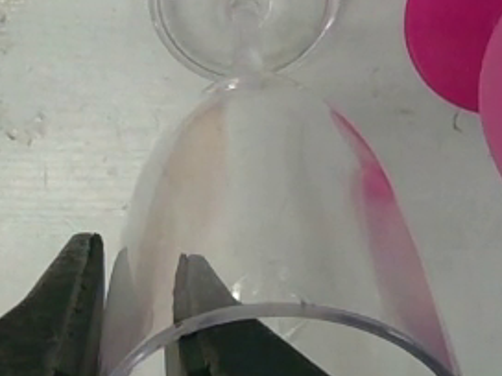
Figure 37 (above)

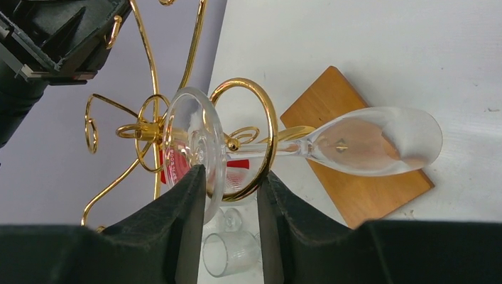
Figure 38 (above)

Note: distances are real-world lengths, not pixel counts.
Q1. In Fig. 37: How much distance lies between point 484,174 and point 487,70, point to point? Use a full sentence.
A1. The distance from point 484,174 to point 487,70 is 14cm.

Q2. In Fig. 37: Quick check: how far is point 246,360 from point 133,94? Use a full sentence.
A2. The distance separating point 246,360 and point 133,94 is roughly 24cm.

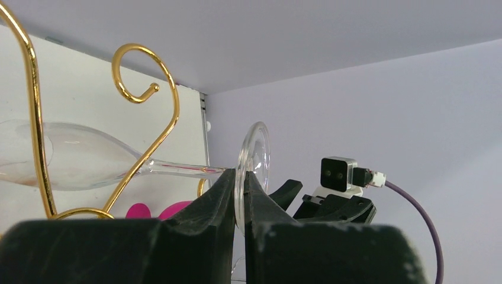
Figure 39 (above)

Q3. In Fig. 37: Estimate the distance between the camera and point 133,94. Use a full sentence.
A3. The range from the camera to point 133,94 is 32cm.

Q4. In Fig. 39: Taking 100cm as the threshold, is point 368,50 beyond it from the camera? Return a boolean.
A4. false

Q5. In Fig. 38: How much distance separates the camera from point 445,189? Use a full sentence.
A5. From where the picture was taken, point 445,189 is about 37cm away.

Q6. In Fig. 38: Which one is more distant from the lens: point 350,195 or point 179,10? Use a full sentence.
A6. Between point 350,195 and point 179,10, the one lying at greater depth is point 179,10.

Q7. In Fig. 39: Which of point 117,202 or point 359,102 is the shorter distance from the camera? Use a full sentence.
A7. The nearer to the camera, of point 117,202 and point 359,102, is point 117,202.

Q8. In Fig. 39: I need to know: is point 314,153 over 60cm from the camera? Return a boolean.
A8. true

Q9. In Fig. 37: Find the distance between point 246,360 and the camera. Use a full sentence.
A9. The scene depth at point 246,360 is 9cm.

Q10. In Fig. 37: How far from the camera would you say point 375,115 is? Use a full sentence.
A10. The picture puts point 375,115 at a depth of 32cm.

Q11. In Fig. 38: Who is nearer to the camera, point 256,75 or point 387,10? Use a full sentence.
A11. Comparing point 256,75 and point 387,10, the smaller distance from the camera belongs to point 387,10.

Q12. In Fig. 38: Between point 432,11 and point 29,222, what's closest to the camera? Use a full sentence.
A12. The nearer to the camera, of point 432,11 and point 29,222, is point 432,11.

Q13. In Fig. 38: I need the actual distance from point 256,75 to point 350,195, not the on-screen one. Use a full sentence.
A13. Measured in 3D, the distance from point 256,75 to point 350,195 is 32cm.

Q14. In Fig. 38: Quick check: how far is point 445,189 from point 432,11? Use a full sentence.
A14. Point 432,11 lies at a distance from point 445,189 of about 23cm.

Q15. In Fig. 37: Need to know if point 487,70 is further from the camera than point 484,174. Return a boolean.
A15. false

